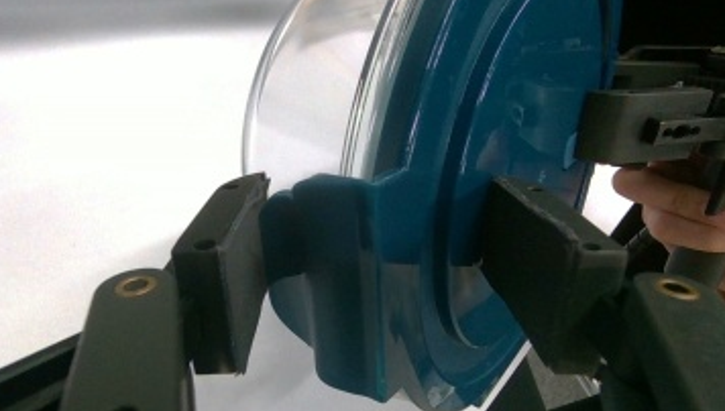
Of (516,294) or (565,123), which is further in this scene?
(565,123)

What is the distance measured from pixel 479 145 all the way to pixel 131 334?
0.077 metres

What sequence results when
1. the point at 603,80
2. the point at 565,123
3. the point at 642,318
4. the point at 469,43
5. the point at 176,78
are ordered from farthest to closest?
1. the point at 176,78
2. the point at 603,80
3. the point at 565,123
4. the point at 469,43
5. the point at 642,318

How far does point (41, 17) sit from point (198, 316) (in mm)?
186

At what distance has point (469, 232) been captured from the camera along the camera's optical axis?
10.5 cm

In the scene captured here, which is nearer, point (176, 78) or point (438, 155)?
point (438, 155)

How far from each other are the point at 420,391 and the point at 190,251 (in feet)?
0.217

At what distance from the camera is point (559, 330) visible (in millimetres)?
83

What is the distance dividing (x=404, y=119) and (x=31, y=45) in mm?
179

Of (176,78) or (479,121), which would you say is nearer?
(479,121)

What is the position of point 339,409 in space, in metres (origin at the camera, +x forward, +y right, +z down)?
(0.187, -0.010, 0.088)

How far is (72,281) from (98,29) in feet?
0.396

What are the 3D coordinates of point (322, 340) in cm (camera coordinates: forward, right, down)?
(9.5, -0.9, 3.0)

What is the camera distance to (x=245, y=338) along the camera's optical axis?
8.4cm

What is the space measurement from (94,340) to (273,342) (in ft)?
0.422

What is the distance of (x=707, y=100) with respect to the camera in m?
0.151

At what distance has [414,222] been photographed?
0.298ft

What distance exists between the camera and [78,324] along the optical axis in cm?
14.6

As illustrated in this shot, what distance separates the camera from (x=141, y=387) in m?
0.054

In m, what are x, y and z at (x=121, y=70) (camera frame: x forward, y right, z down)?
(0.199, -0.109, -0.061)

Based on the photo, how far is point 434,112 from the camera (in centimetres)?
8.9

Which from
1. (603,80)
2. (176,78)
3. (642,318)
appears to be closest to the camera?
(642,318)

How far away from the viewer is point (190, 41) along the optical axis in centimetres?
22.9
